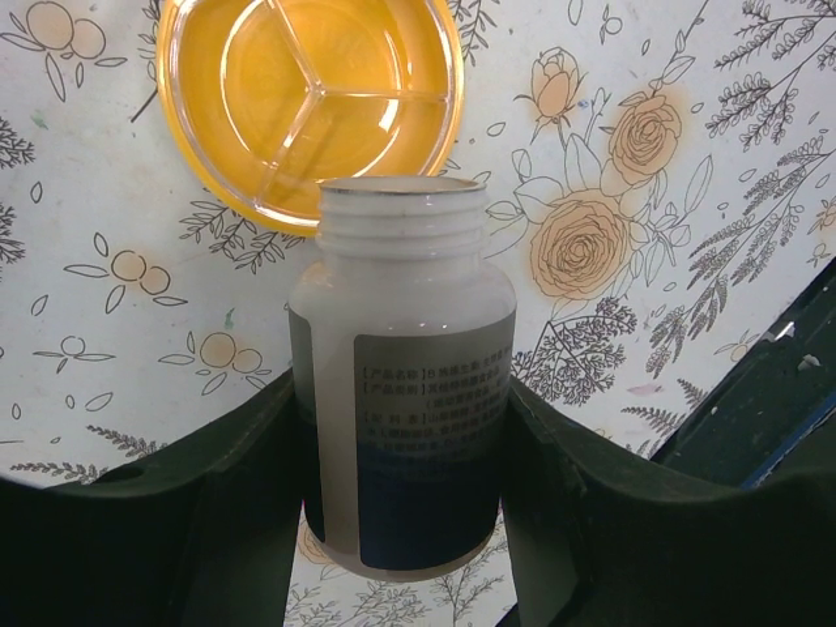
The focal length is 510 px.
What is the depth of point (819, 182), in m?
0.195
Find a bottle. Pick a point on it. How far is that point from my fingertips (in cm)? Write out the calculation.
Where the fingertips would meet: pixel (403, 380), depth ≈ 14.9 cm
Bottle: pixel (401, 316), depth ≈ 9.3 cm
Forward = object depth − fingertip depth = 9.3 − 14.9 = -5.6 cm
Right of the fingertips ≈ 0.0 cm
Down from the fingertips ≈ -1.8 cm
Straight-line distance = √(forward² + right² + down²) = √((-5.6)² + 0.0² + (-1.8)²) = 5.9 cm
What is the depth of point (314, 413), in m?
0.107
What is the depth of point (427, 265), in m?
0.095
